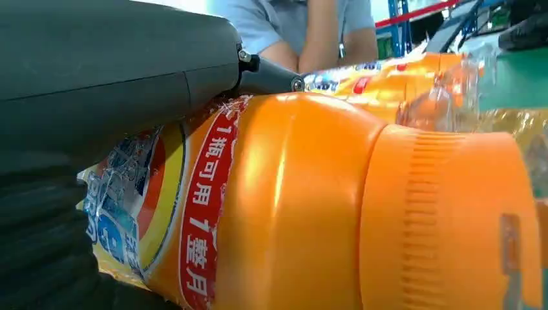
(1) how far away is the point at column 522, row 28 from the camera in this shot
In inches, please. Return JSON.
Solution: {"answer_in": 18.7}
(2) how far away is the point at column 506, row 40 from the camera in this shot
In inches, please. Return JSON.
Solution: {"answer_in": 19.5}
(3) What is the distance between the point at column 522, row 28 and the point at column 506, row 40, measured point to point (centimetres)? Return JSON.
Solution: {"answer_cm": 2.5}
